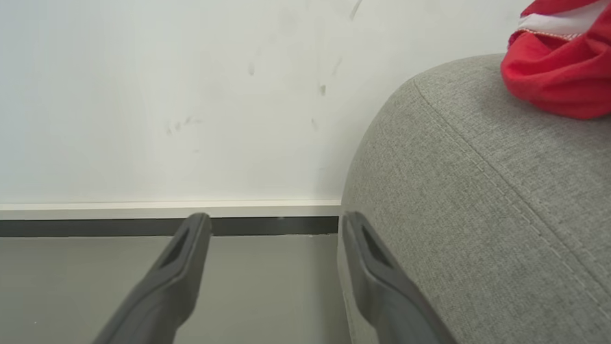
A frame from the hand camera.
The distance from the camera to point (275, 332) comes out to forty-two centimetres.
Between point (33, 185) and point (496, 114), the one that comes first in depth is point (496, 114).
Point (530, 325) appears at a camera distance of twelve centimetres.
Checking point (394, 209) against point (492, 332), the farther from the camera turns out to be point (394, 209).
Along the camera's viewing axis, point (389, 28) is forty-one centimetres out.
Between point (496, 114) and point (492, 332), the distance is twelve centimetres.
